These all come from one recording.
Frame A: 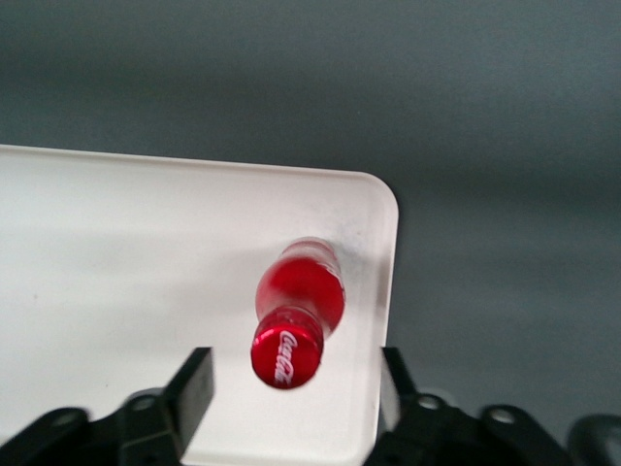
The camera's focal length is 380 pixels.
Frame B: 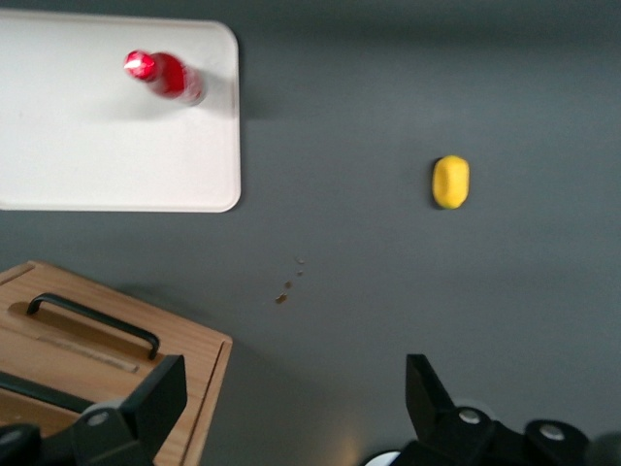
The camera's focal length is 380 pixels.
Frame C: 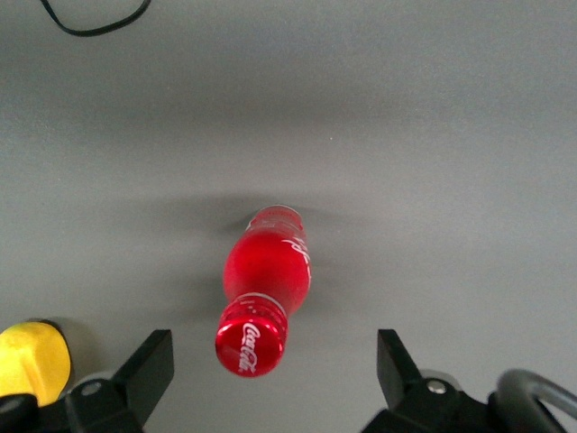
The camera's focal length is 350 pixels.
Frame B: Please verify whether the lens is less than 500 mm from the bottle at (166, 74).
Yes.
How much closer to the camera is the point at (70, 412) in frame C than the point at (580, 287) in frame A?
236 mm.
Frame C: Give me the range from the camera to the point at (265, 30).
279 mm.
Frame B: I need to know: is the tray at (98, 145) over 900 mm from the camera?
No.
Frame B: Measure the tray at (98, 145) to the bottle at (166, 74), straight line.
223 mm.
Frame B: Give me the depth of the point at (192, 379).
502 mm.
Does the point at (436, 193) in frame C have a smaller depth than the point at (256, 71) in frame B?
Yes.
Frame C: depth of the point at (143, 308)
322 mm.
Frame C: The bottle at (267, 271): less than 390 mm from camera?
Yes.
